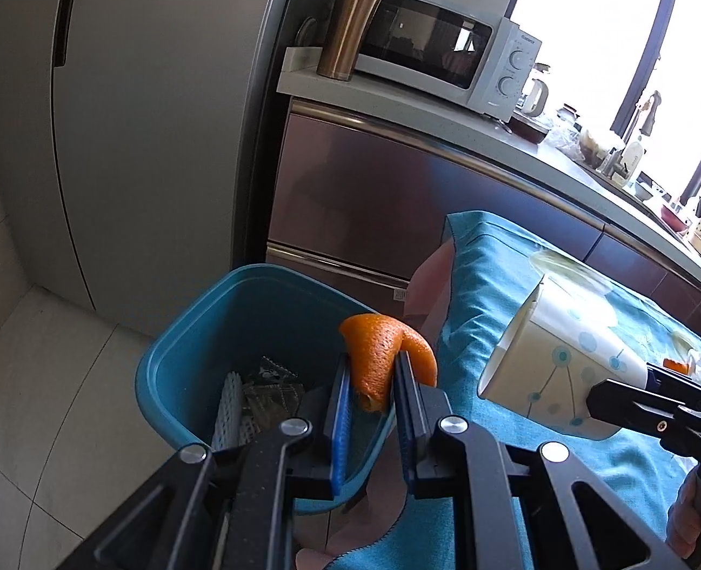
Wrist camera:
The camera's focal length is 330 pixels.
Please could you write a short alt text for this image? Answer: Two black grippers work in a kitchen beside a cloth-covered surface.
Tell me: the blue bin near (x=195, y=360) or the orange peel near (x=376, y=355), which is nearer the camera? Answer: the orange peel
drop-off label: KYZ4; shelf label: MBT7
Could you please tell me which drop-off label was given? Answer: The drop-off label is KYZ4.
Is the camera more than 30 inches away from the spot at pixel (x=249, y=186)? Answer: no
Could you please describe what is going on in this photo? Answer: In a kitchen, a black gripper holds a piece of orange peel near a blue bin with some litter inside. A second gripper on the right holds a pale cup with blue dots over a surface covered by a blue cloth. A counter with a microwave and a bright window are in the background.
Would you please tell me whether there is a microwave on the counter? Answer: Yes, there is a microwave on the counter.
